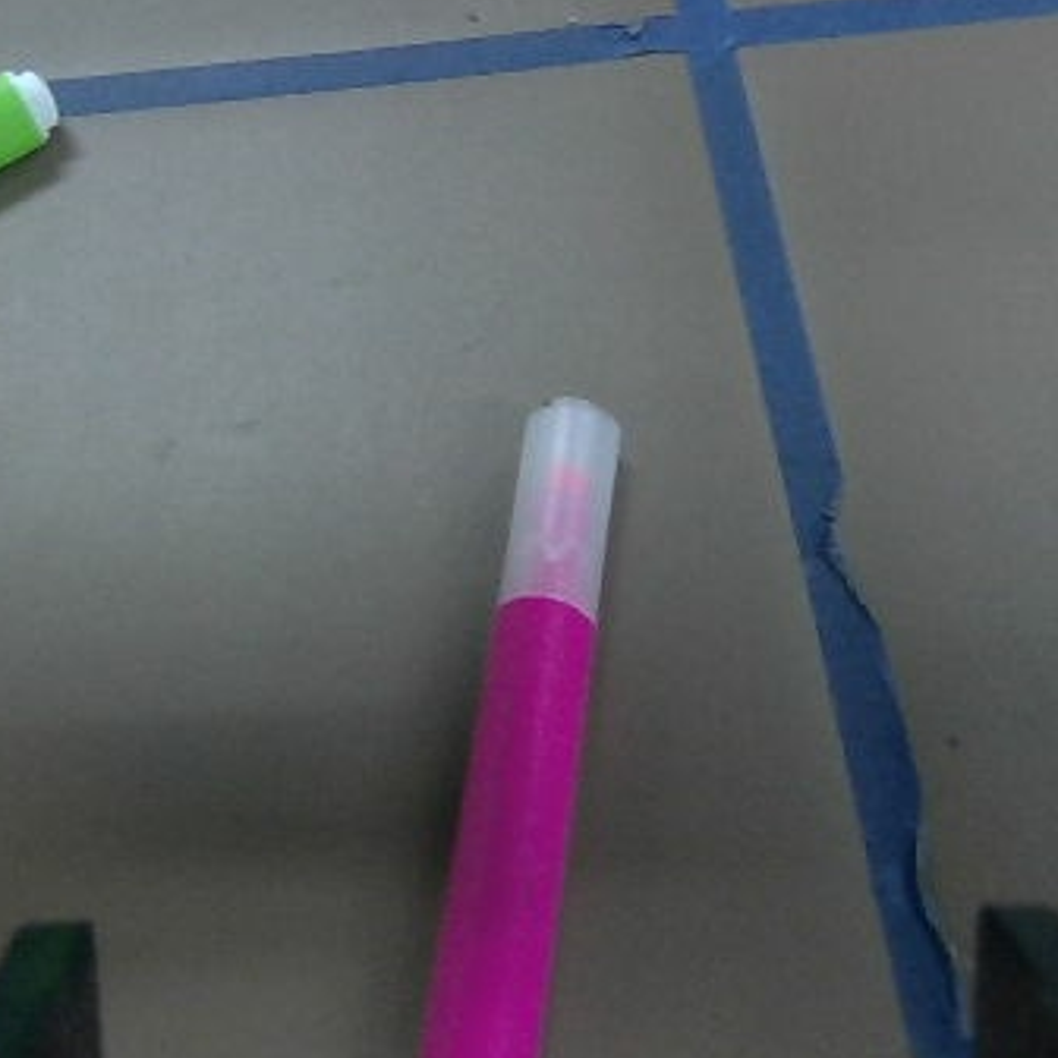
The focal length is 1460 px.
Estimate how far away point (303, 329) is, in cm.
26.4
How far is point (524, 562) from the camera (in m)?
0.227
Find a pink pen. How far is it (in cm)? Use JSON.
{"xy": [499, 924], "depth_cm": 20.0}
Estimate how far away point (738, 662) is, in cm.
22.7
